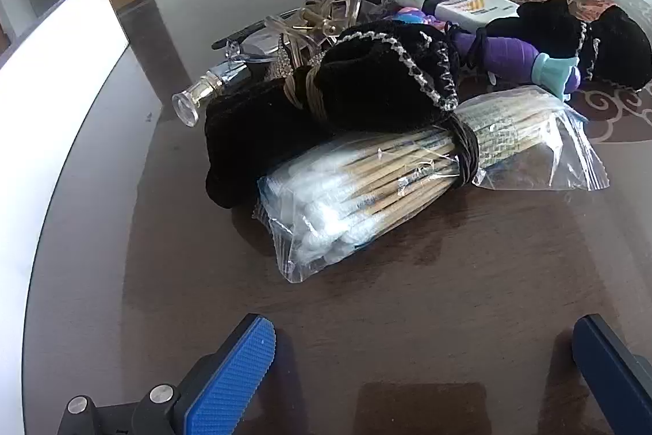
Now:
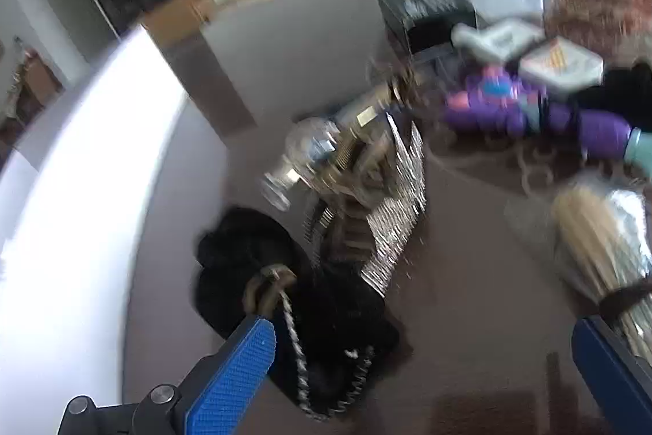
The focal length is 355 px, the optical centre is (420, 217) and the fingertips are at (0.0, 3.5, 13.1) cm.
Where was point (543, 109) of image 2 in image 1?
[450, 34]
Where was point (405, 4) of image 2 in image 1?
out of view
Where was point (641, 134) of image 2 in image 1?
[550, 58]
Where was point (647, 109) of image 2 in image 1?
[558, 39]
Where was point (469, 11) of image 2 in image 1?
out of view
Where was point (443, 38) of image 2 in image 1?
out of view
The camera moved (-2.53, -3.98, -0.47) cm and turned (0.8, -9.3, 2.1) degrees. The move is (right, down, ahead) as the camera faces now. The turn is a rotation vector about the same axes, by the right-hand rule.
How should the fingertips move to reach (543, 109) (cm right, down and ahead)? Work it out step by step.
In image 1: (450, 34)
Lens distortion: too large to triangulate
Depth ≈ 18.6 cm
Right of the camera ≈ 7.0 cm
Down from the camera ≈ -6.1 cm
Offset = (right, down, depth) - fingertips = (7.0, -6.1, 18.6) - (0.0, 3.5, 13.1) = (7.0, -9.6, 5.5) cm
Between the fingers? no
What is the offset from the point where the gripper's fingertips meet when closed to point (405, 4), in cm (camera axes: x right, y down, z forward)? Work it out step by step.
In image 1: out of view, so can't triangulate
Depth ≈ 24.6 cm
Right of the camera ≈ -1.2 cm
Down from the camera ≈ -17.0 cm
Offset = (right, down, depth) - fingertips = (-1.2, -17.0, 24.6) - (0.0, 3.5, 13.1) = (-1.2, -20.5, 11.5) cm
Between the fingers? no
